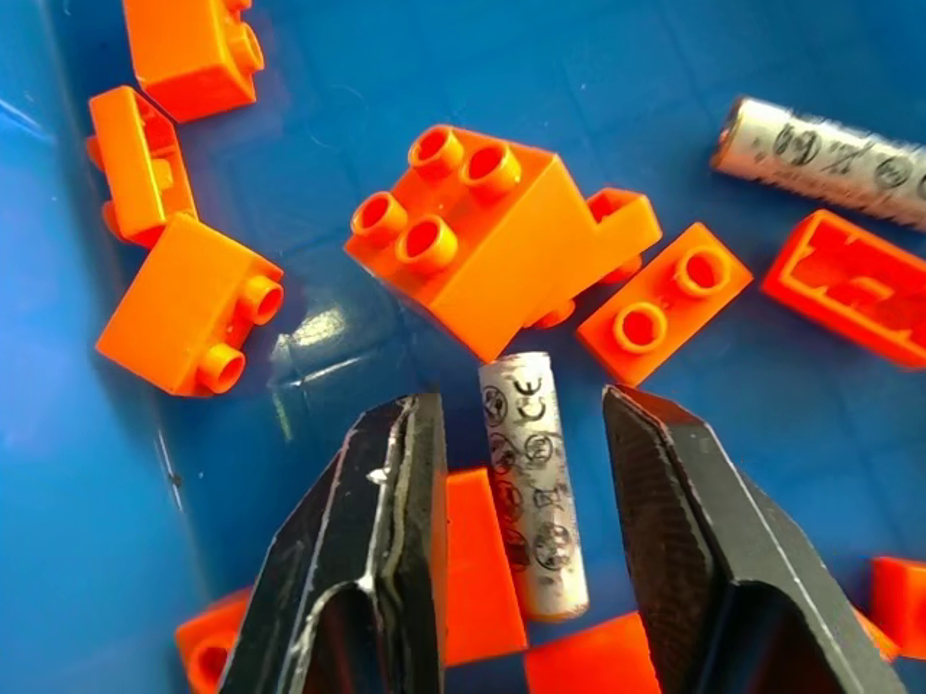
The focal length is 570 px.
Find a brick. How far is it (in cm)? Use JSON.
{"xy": [478, 246], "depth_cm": 8.8}
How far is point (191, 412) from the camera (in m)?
0.116
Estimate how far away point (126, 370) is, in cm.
11.2
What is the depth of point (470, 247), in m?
0.089
